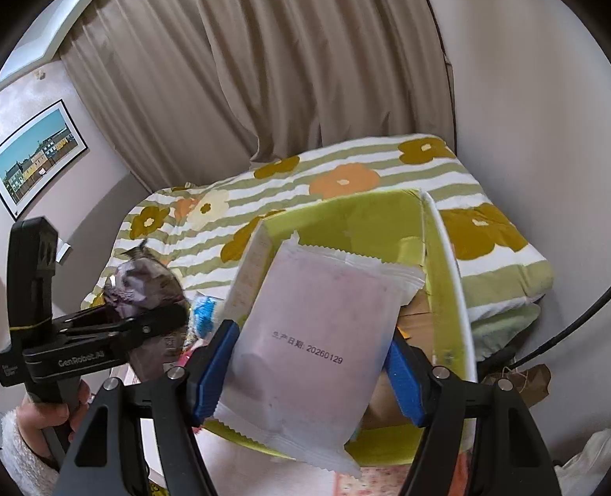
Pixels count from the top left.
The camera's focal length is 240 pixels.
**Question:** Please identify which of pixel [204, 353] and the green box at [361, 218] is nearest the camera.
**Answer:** pixel [204, 353]

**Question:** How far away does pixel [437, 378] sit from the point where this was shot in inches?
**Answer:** 2.8

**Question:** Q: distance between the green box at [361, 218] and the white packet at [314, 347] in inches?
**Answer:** 11.1

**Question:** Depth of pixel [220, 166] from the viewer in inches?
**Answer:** 60.4

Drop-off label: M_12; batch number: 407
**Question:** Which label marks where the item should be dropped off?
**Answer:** M_12

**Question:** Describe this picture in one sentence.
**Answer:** In a bedroom with a flower-patterned bed and long curtains, a gripper holds a pale sealed packet over an open yellow-green box, while a second hand-held gripper on the left holds a crinkled dark packet.

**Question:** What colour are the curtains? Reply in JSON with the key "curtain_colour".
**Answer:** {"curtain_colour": "beige-brown"}

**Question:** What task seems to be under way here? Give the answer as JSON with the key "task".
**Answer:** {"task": "using two grippers to move packets into or out of an open box"}

